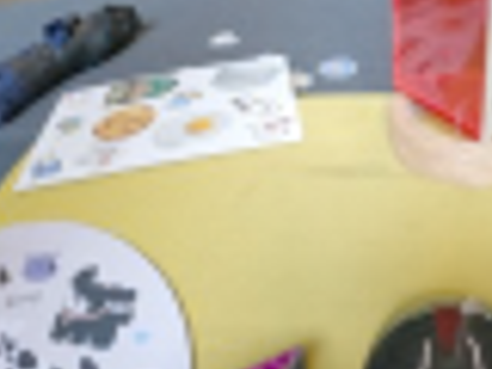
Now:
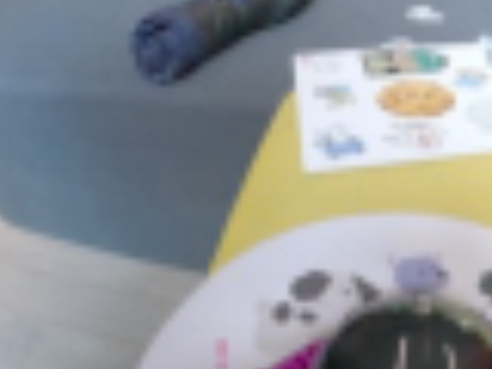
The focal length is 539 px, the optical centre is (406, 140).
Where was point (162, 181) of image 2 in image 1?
hidden
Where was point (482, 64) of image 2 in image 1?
[205, 84]
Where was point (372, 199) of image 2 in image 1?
[44, 210]
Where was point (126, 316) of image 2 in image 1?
hidden
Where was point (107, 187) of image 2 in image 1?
out of view
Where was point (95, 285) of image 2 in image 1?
hidden
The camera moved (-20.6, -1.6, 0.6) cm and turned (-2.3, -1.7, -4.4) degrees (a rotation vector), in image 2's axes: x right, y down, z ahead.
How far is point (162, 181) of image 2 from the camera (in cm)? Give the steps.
Same point in image 1: hidden, so can't triangulate
Depth ≈ 55.9 cm
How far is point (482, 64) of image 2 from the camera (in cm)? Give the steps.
Same point in image 1: (205, 84)
Lens distortion: too large to triangulate
Depth ≈ 41.2 cm
